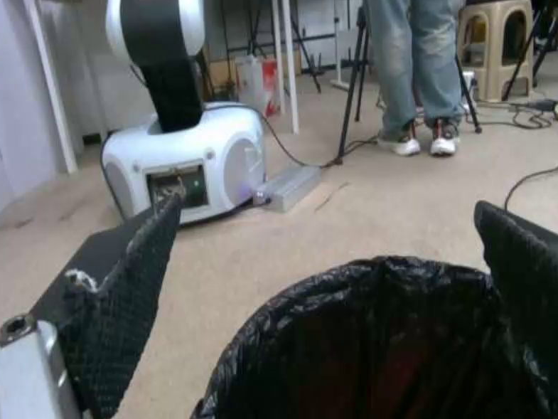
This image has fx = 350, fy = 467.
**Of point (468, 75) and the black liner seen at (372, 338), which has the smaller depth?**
The black liner seen at (372, 338).

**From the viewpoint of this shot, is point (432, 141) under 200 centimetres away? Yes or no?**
Yes.

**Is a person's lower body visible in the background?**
Yes, someone's legs and shoes can be seen toward the back of the room.

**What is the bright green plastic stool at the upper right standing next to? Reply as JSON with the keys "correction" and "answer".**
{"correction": "The stool is beige, not bright green.", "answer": "It is near a person in jeans and some black tripod legs."}

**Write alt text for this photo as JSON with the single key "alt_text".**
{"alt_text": "View past dark gripper fingers toward an opening lined with black plastic, with a white and black robot and a person in jeans on the beige floor beyond."}

